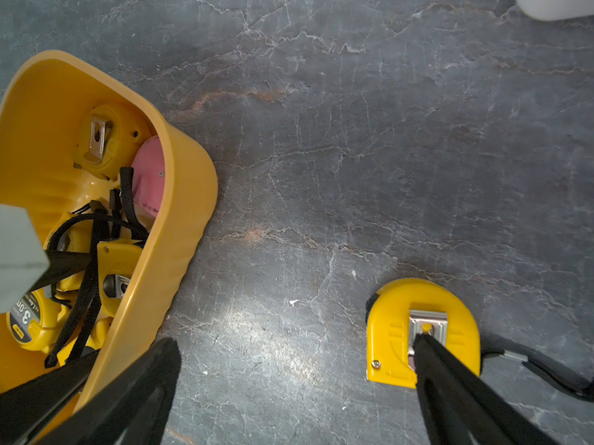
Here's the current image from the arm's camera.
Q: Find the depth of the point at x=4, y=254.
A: 3.5 in
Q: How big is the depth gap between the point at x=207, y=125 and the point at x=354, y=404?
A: 1.3 in
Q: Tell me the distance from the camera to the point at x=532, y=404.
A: 5.7 in
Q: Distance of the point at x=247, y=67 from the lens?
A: 7.7 in
